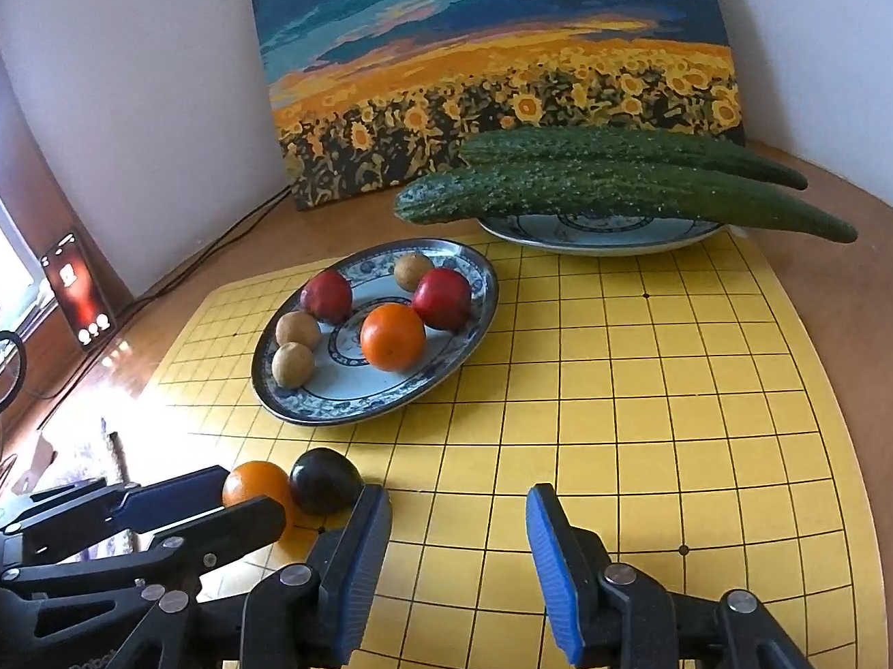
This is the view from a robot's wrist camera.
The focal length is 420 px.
Which way, right or left, should you tell someone standing in front of the camera and facing it to turn so the blue-patterned plate near (609,232) is straight ahead?

Left.

If the camera rolled a full turn around its lens axis, which side of the image would the blue-patterned plate near (609,232) be on, left or right?

Right.

